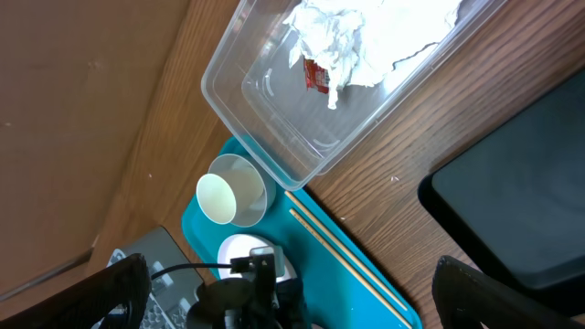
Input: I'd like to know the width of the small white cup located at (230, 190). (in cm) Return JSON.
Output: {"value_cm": 6}
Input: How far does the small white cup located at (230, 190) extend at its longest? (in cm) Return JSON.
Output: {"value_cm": 10}
